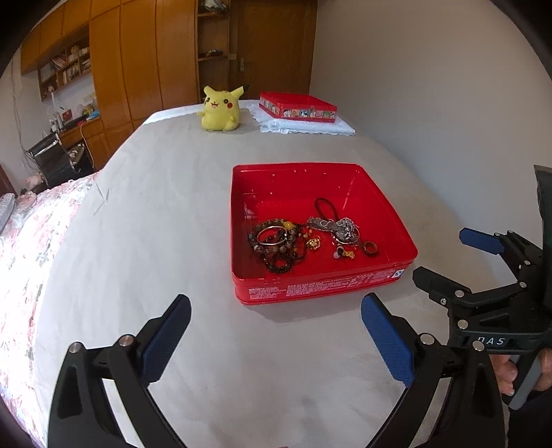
Is the red tin at pixel (320,286) at less than 100 mm from the camera? (Y/N)

N

Is the spot at (103,289) at less than 120 mm from the camera? (Y/N)

N

Is the spot at (340,141) at less than 400 mm from the camera? (Y/N)

N

Is the spot at (215,240) at less than 700 mm from the camera? (Y/N)

Y

Is the spot at (301,119) at less than 530 mm from the camera? (Y/N)

N

Is the spot at (175,385) at less than 80 mm from the camera? (Y/N)

N

Report the depth value at the spot at (313,250). Give it in mm.

326 mm

What's the camera depth reading for the spot at (330,251)? Give it in mm.

327 mm

